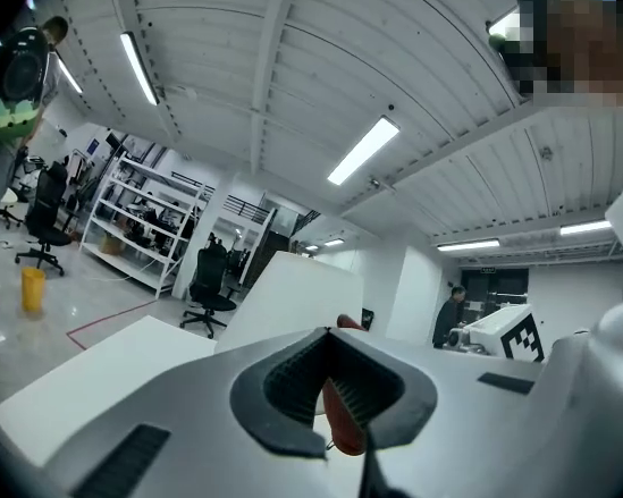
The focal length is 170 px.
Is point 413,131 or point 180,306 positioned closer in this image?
point 413,131

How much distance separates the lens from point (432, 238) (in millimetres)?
2984

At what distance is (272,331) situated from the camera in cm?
17.6

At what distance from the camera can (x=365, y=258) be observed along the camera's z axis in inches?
151.13

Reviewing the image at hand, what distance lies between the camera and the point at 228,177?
2.850 meters

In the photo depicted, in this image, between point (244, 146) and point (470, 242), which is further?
point (244, 146)

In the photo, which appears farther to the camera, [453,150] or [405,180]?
[405,180]

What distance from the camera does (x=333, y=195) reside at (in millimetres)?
3148

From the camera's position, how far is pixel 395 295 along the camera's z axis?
2.723 m

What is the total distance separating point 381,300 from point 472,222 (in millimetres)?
2080

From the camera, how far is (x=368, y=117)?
1472 mm

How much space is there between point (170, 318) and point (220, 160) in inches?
107.15

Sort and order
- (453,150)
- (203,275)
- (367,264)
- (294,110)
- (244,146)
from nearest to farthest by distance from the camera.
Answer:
1. (453,150)
2. (294,110)
3. (203,275)
4. (244,146)
5. (367,264)

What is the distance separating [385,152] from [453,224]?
1814mm

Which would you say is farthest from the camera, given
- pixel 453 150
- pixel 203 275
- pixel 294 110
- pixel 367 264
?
pixel 367 264

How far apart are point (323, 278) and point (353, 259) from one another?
4160mm

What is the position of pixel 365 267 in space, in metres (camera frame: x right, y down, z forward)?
(1.216, 0.410, 3.717)

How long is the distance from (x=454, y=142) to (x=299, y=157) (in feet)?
6.782

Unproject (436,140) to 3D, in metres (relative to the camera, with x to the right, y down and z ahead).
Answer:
(1.282, -1.143, 1.348)

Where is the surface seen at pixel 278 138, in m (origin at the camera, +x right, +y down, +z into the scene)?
(-0.490, -1.584, 2.218)

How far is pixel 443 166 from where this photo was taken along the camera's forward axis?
1419 mm

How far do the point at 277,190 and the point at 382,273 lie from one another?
2602 millimetres

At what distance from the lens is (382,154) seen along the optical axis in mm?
1856
